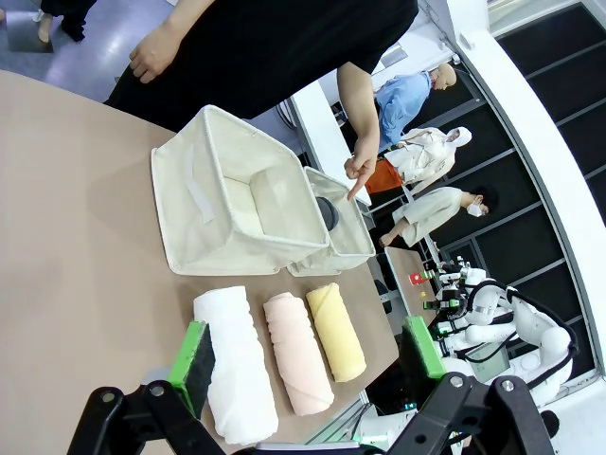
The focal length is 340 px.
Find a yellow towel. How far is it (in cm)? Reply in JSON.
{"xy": [342, 346], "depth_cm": 68.8}
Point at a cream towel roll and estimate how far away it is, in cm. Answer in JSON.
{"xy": [297, 353], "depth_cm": 54.7}
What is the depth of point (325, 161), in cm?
136.4
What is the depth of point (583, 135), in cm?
276.2
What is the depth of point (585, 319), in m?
2.774
